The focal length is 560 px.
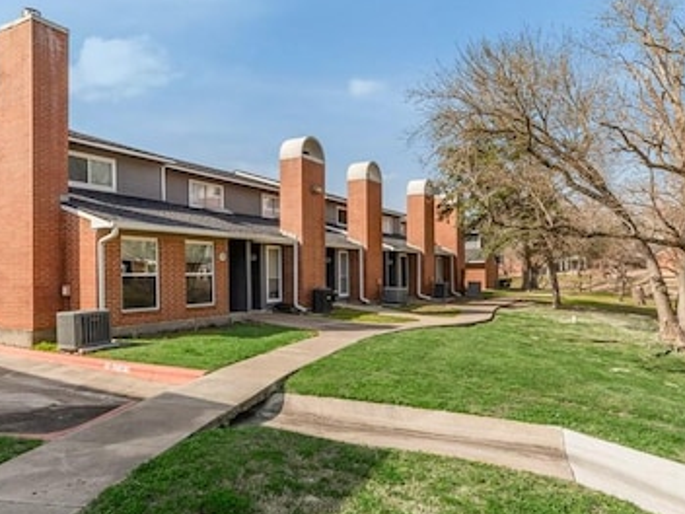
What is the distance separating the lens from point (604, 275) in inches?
1949

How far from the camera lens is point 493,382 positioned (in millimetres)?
9986

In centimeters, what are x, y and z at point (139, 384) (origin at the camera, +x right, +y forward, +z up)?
(-339, 909, -211)

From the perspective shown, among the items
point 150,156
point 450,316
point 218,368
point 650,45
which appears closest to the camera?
point 218,368

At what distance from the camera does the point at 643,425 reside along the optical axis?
844 centimetres

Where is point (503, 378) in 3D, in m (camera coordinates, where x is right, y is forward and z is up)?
(2.82, 10.35, -2.17)

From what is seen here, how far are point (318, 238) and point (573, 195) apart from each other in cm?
891

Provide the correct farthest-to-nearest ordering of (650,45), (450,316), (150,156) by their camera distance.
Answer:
(450,316) > (150,156) > (650,45)

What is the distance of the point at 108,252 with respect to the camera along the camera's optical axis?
1278 centimetres

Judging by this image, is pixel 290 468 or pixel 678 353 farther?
pixel 678 353

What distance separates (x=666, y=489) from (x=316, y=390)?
4607mm

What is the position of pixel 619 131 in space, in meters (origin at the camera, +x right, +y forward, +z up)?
(5.73, 12.28, 2.62)

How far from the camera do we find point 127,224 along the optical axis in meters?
12.7

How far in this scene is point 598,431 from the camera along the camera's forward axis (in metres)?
7.90

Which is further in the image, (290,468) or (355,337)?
(355,337)

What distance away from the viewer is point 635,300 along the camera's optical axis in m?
41.2

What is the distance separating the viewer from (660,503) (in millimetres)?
5949

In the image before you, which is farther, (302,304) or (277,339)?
(302,304)

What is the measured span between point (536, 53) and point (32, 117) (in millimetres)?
11872

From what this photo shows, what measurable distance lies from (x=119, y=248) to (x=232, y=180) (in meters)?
9.43

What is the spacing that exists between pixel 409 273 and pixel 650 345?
1566 cm

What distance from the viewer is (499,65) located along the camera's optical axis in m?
13.0

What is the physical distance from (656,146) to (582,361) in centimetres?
494
